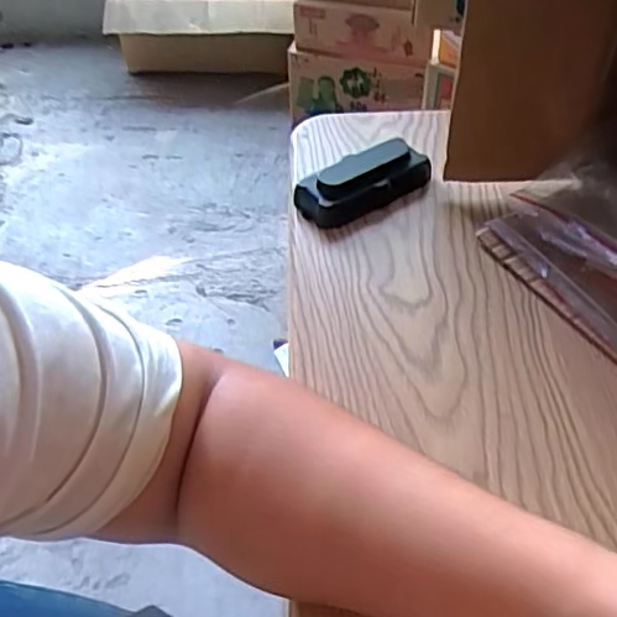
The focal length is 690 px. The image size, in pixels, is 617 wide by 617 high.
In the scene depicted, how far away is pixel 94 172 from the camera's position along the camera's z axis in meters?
1.91

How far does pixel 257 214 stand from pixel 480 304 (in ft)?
4.14

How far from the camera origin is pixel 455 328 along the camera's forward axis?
1.492 ft

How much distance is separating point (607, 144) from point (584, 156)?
0.83 inches

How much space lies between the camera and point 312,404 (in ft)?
1.10

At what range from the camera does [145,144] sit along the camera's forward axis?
1.94 meters

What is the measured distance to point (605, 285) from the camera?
45.8 centimetres

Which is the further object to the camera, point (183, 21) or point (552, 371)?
point (183, 21)

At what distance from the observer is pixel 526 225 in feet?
1.64

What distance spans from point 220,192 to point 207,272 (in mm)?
297

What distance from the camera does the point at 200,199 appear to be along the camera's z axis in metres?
1.77

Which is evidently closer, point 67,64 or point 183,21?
point 183,21

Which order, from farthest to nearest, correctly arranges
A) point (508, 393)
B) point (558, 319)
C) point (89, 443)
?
point (558, 319), point (508, 393), point (89, 443)

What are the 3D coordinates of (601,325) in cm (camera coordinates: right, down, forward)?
(18.6, 1.1, 44.0)

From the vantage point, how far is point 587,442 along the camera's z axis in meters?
0.40

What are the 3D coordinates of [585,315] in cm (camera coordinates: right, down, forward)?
(17.9, 0.5, 44.8)

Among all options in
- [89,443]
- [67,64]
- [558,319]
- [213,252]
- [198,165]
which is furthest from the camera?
[67,64]

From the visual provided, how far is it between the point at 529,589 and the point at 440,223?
327 millimetres

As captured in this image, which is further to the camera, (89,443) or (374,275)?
(374,275)

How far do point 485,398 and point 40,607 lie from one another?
372 millimetres

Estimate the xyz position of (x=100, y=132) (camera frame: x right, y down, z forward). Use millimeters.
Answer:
(-615, -520, 2033)

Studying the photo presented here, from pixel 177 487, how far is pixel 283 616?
81.2 centimetres

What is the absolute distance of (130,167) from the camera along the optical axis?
1.89m
